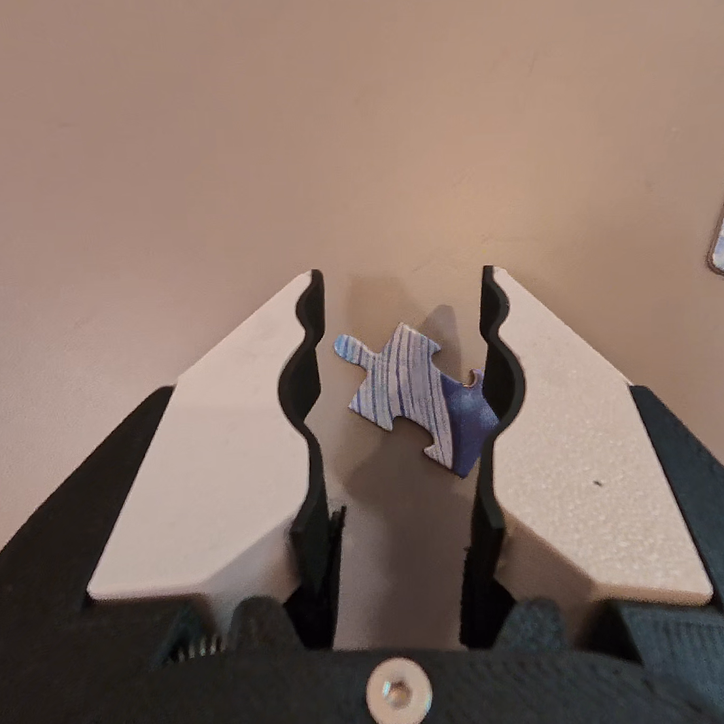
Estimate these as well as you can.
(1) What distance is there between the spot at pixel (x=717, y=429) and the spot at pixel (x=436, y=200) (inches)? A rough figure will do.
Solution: My estimate is 5 in.
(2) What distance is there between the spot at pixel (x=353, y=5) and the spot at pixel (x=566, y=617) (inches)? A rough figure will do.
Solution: My estimate is 8 in.
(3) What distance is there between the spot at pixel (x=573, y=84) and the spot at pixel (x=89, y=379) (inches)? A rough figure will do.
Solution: My estimate is 8 in.
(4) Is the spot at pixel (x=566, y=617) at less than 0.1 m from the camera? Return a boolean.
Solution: true
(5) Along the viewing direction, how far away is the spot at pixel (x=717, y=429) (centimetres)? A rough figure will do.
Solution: 18 cm, roughly.
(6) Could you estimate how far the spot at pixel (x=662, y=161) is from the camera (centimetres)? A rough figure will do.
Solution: The camera is 18 cm from the spot at pixel (x=662, y=161).
